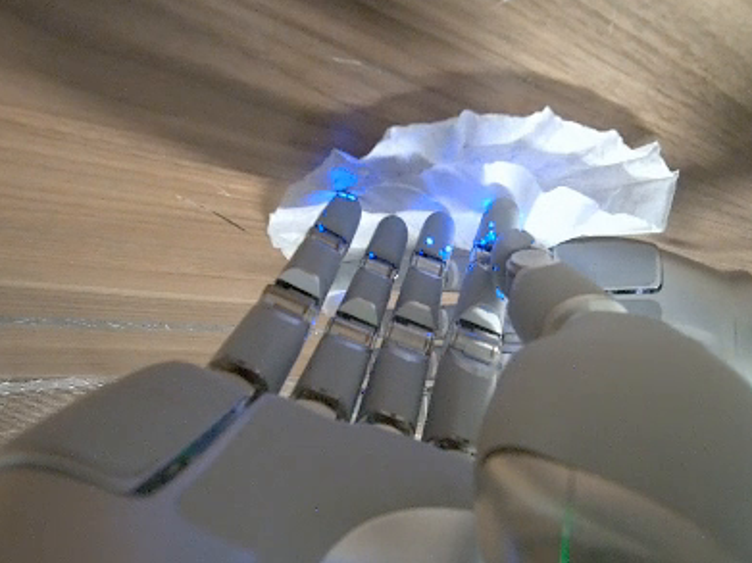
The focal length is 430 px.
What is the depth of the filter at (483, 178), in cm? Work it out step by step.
Physical span ≈ 15.0 cm
Opposite edges: (289, 187), (671, 170)
Span in pixels = √((671 - 289)² + (187 - 170)²) = 382 px
Distance = focal length · physical span / span in pixels = 430 · 15.0 / 382 = 16.9 cm
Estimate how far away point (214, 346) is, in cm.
43.3
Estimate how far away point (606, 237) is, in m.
0.18
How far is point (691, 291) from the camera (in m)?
0.18
